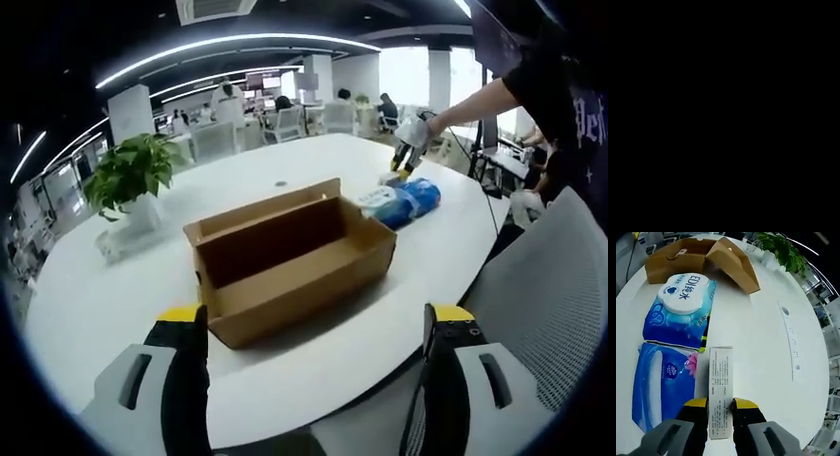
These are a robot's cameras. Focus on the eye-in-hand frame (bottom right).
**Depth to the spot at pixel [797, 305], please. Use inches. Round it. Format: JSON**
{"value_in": 16}

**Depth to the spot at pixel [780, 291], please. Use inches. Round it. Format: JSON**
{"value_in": 15}

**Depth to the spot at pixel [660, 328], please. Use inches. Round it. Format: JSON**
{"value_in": 4}

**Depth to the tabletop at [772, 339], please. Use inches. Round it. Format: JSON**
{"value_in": 10}

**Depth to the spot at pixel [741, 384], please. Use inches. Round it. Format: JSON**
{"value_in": 7}

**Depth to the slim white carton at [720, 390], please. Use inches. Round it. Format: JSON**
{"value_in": 4}

